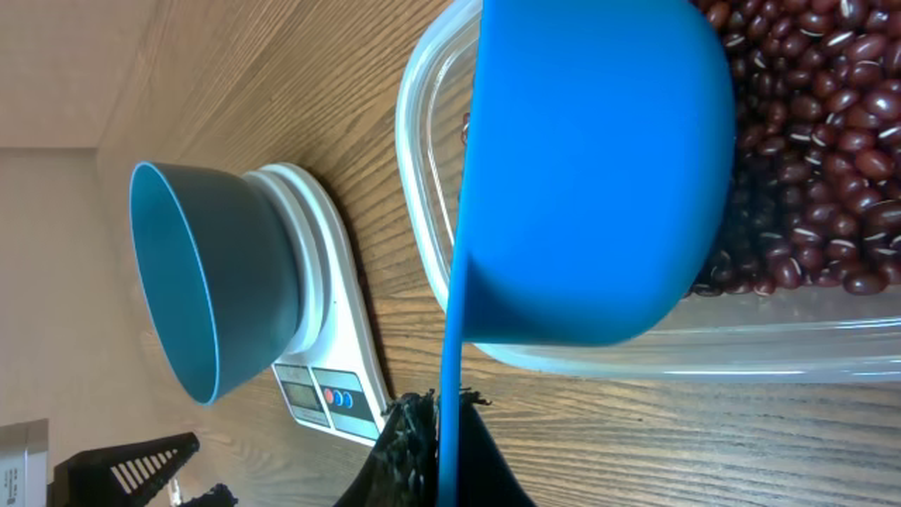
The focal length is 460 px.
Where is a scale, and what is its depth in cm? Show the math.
Position in the image: (327, 368)
Edge pixels: (274, 163), (345, 437)
Size in the image = sqrt((345 - 274)^2 + (437 - 163)^2) = 283 px
Real size: about 21.8 cm
Depth = focal length * real size / size in the image = 460 * 21.8 / 283 = 35.4 cm
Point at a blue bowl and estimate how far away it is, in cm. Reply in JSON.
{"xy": [217, 269], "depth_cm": 25.1}
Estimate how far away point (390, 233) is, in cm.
29.6
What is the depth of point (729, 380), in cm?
10.7
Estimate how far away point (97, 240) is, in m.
0.956
